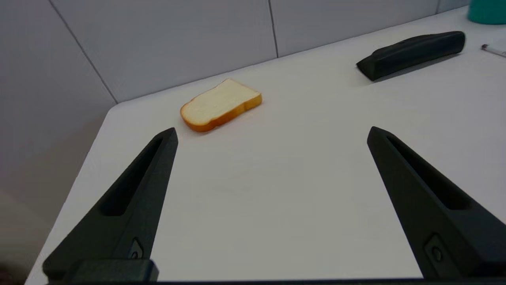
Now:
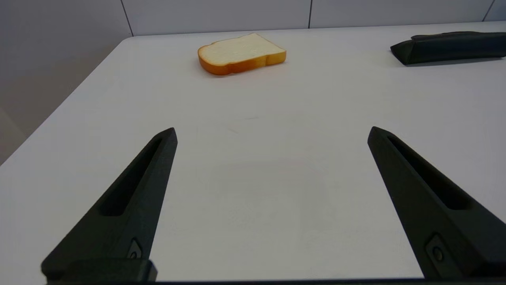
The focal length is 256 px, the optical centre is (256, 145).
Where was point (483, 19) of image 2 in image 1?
[436, 12]
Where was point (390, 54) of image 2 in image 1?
[357, 71]
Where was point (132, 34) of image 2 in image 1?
[116, 101]
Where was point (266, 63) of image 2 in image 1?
[245, 109]
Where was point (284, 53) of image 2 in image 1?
[259, 96]
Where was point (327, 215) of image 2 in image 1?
[327, 264]
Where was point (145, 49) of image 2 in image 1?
[131, 116]
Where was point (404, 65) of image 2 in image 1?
[372, 81]
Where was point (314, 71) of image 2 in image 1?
[291, 107]
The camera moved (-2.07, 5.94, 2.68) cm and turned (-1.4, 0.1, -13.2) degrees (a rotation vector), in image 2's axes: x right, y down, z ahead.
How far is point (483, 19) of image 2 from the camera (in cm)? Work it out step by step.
Same point in image 1: (436, 12)
Lens distortion: small
Corrected for the turn = (436, 12) rotated by (1.4, -0.1, 13.2) degrees = (464, 49)
Disparity in y = 49 - 19 = 30 px
Pixels from centre = 49 - 145 = -96 px
Depth = (focal length * move down - pixels from centre * move ahead) / disparity = (256 * 5.94 - (-96) * 2.68) / 30 = (1520.64 - (-257.28)) / 30 = 1777.92 / 30 = 59.3 cm
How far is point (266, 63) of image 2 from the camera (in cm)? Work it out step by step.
Same point in image 1: (245, 109)
Lens distortion: small
Corrected for the turn = (245, 109) rotated by (1.4, -0.1, 13.2) degrees = (254, 101)
Disparity in y = 101 - 63 = 38 px
Pixels from centre = 101 - 145 = -44 px
Depth = (focal length * move down - pixels from centre * move ahead) / disparity = (256 * 5.94 - (-44) * 2.68) / 38 = (1520.64 - (-117.92)) / 38 = 1638.56 / 38 = 43.1 cm
